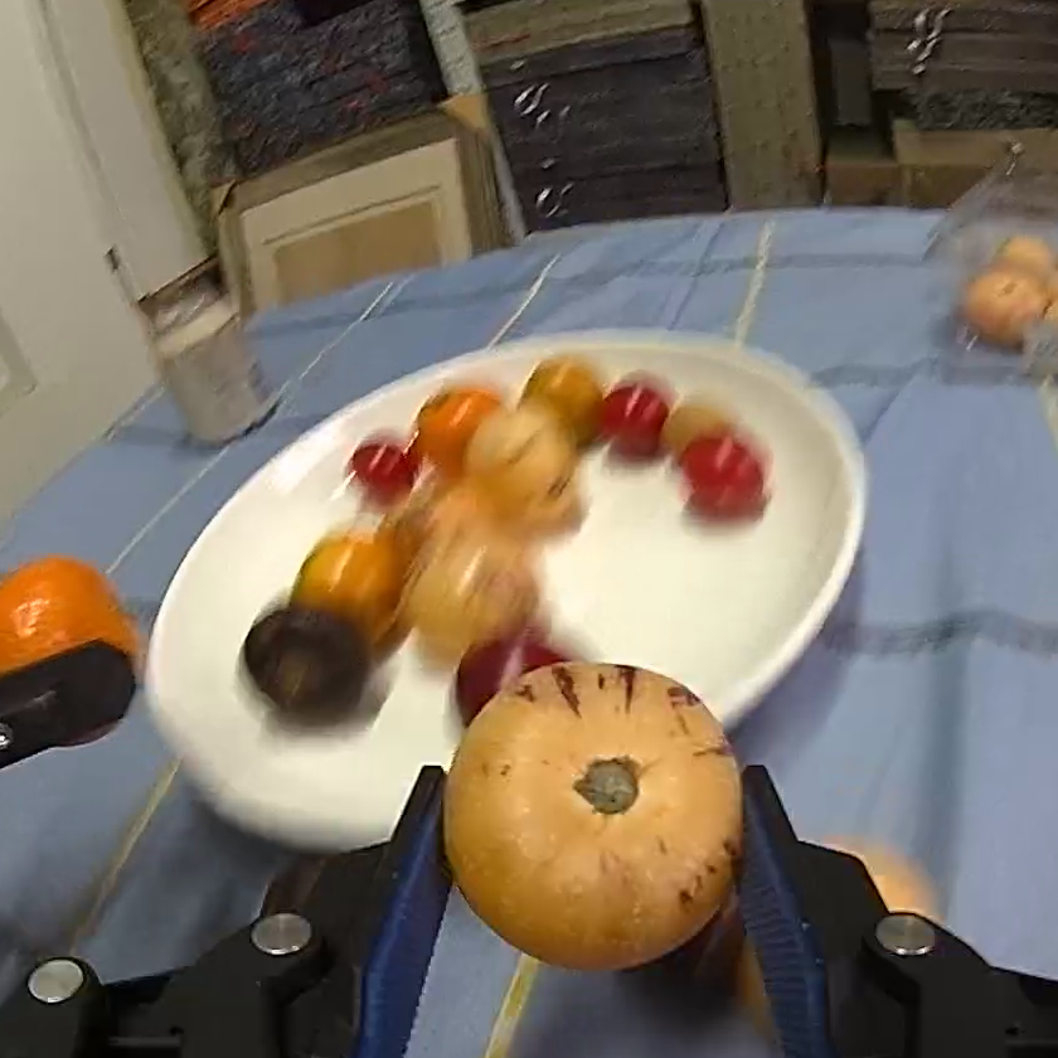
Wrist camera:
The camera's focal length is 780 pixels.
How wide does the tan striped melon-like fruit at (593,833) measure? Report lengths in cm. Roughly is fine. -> ~4 centimeters
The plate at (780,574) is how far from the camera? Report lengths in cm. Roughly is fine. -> ~24 centimeters
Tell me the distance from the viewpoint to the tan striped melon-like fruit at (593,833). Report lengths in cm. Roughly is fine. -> ~10 centimeters
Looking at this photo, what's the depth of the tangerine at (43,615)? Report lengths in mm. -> ~148 millimeters
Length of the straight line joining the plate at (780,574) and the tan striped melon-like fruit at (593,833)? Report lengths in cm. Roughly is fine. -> ~15 centimeters
